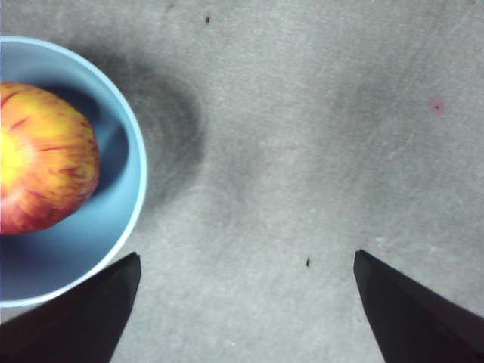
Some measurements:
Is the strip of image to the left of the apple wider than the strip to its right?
no
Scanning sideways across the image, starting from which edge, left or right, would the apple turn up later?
right
